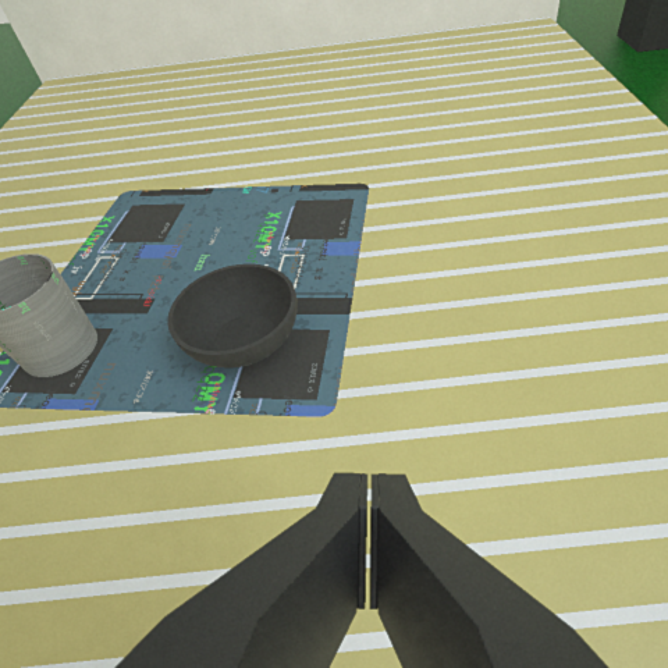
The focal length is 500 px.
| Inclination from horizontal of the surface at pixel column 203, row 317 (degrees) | 52 |
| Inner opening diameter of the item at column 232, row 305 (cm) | 8 |
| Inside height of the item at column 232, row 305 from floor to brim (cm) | 3 |
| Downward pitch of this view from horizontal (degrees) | 47 |
